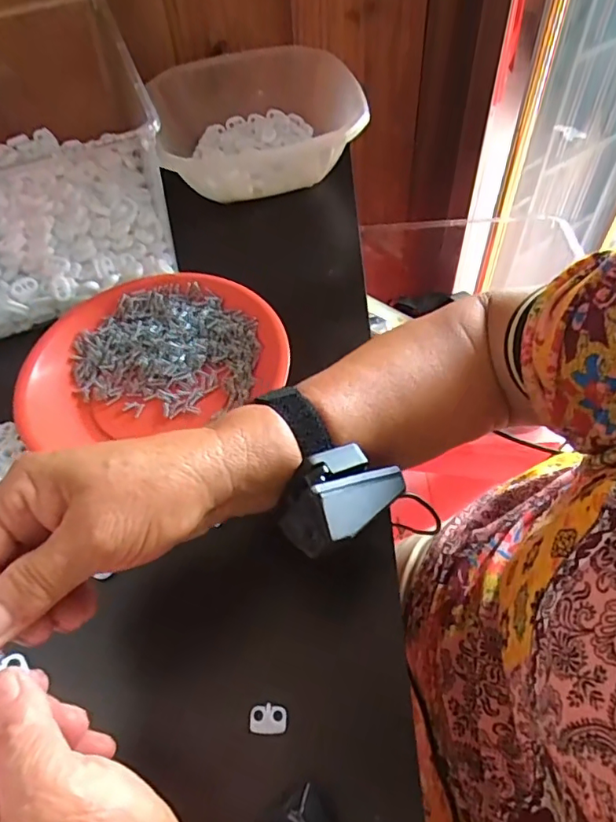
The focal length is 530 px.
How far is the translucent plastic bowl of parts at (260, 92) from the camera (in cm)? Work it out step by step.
Endpoints: (158, 118), (369, 118)
Real span ≈ 21.2 cm
Apparent span = 369 - 158 = 211 px
Distance from the camera = focal length · real span / apparent span = 530 · 21.2 / 211 = 53.3 cm
